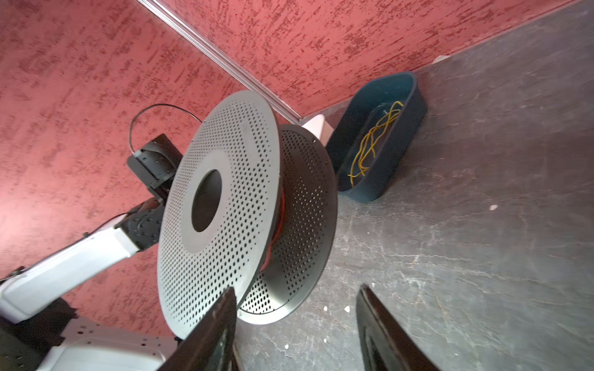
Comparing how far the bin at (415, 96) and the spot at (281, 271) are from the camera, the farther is the bin at (415, 96).
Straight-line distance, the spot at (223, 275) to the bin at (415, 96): 37.6 centimetres.
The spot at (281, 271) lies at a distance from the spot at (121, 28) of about 84.3 centimetres.
